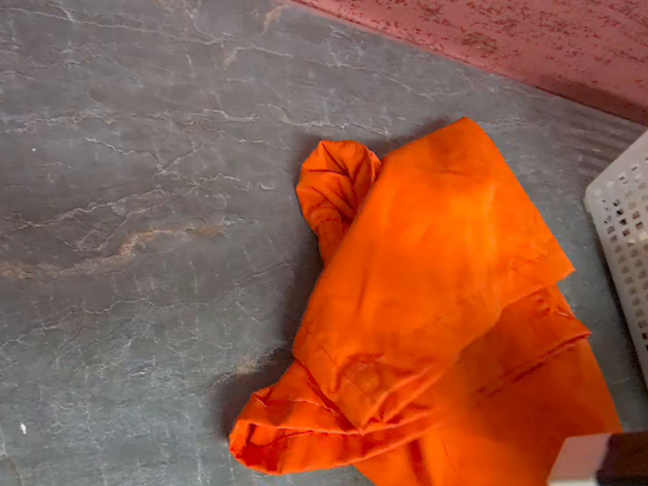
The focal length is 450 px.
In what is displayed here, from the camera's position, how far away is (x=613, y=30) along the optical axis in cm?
62.5

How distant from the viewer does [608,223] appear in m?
0.562

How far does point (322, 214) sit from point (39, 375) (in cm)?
23.9

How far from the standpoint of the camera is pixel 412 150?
0.393m

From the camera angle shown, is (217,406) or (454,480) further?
(454,480)

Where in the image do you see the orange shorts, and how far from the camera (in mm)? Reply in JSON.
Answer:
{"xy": [433, 299], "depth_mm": 327}

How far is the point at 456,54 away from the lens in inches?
24.40

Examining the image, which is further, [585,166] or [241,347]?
[585,166]

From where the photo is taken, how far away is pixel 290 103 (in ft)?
1.391

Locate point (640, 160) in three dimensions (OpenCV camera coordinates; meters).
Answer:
(0.288, -0.070, 0.538)

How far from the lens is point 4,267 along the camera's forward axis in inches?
9.39

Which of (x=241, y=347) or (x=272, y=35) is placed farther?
(x=272, y=35)

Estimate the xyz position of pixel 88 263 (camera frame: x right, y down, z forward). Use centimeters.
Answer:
(-15.4, 1.2, 26.9)

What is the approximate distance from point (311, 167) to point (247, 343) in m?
0.157

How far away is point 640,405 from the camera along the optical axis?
506 mm

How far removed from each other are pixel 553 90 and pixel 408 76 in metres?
0.268

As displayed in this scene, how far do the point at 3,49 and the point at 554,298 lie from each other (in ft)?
1.461

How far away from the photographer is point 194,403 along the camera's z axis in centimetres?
27.3
